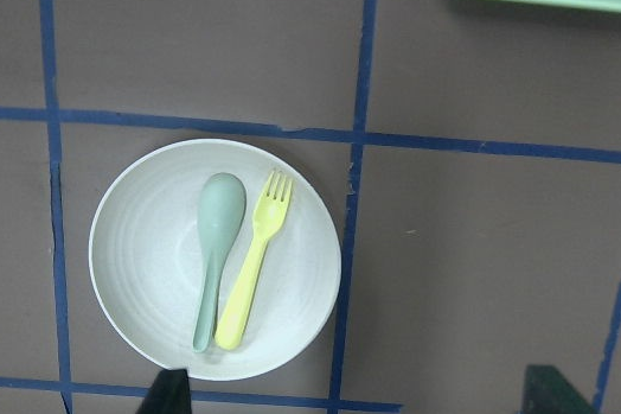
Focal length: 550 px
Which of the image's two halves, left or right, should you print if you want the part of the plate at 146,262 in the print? left
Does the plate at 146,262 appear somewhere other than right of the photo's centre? yes
